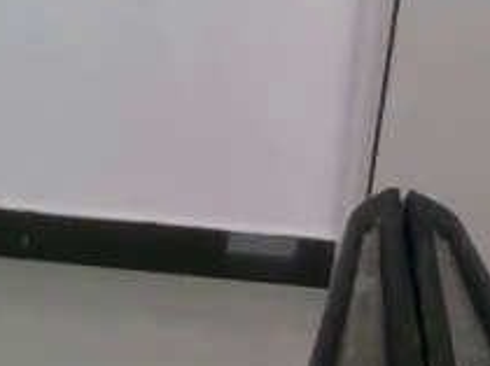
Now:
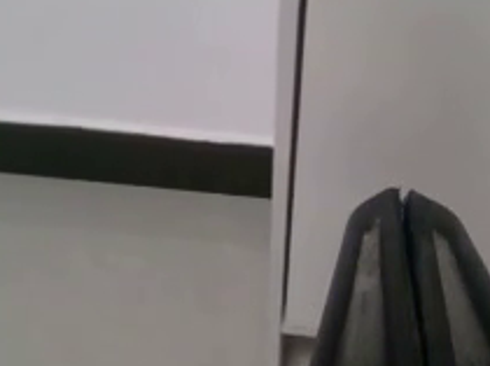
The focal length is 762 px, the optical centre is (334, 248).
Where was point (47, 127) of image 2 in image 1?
[133, 222]
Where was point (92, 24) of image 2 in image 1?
[181, 135]
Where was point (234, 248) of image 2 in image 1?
[288, 323]
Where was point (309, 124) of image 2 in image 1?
[390, 175]
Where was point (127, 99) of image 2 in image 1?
[201, 198]
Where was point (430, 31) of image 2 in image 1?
[481, 103]
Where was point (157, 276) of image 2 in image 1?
[224, 345]
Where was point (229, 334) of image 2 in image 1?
out of view
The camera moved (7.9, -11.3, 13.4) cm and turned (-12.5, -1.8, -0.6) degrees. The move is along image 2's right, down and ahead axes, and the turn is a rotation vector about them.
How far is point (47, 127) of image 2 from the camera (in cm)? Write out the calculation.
In image 1: (133, 222)
Lens distortion: small
Corrected for the turn = (133, 222) rotated by (12.5, 1.8, 0.6) degrees = (154, 50)
Parallax in x = 154 - 47 = 107 px
Pixels from centre = 154 - 334 = -180 px
Depth = (focal length * move right - pixels from centre * move ahead) / parallax = (762 * 7.9 - (-180) * 13.4) / 107 = (6019.8 - (-2412)) / 107 = 8431.8 / 107 = 78.8 cm
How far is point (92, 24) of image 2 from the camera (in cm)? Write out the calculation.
In image 1: (181, 135)
Lens distortion: small
Corrected for the turn = (181, 135) rotated by (12.5, 1.8, 0.6) degrees = (200, -44)
Parallax in x = 200 - 92 = 108 px
Pixels from centre = 200 - 334 = -134 px
Depth = (focal length * move right - pixels from centre * move ahead) / parallax = (762 * 7.9 - (-134) * 13.4) / 108 = (6019.8 - (-1795.6)) / 108 = 7815.4 / 108 = 72.4 cm
